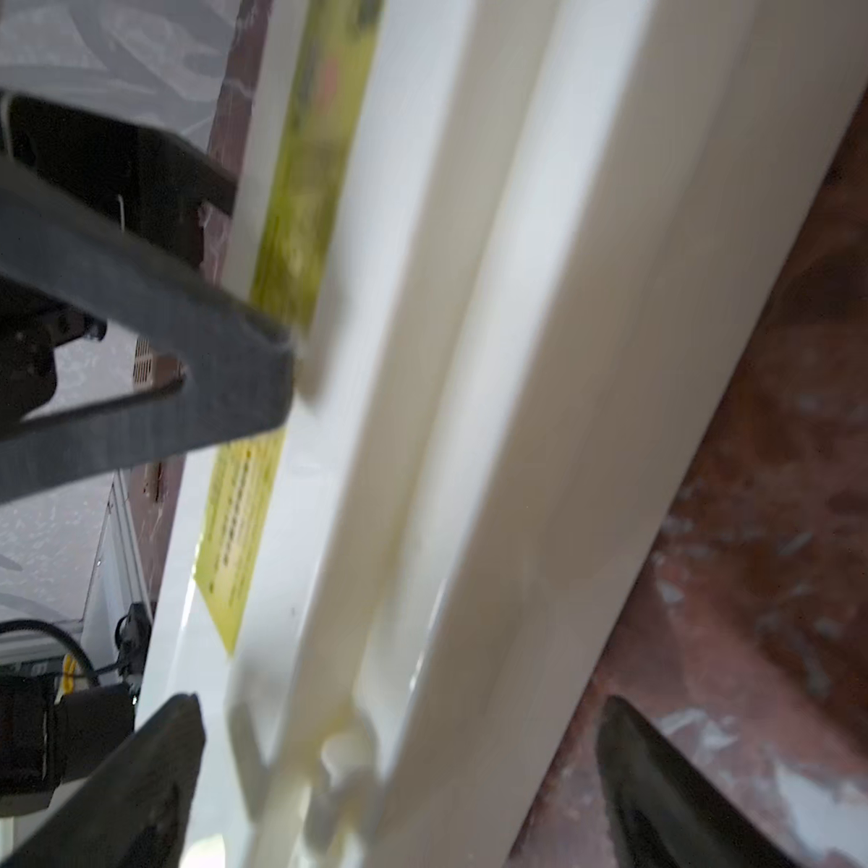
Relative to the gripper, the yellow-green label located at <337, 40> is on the left.
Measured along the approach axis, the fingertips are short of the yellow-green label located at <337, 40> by 4.2 cm.
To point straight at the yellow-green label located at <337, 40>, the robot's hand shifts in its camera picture up.
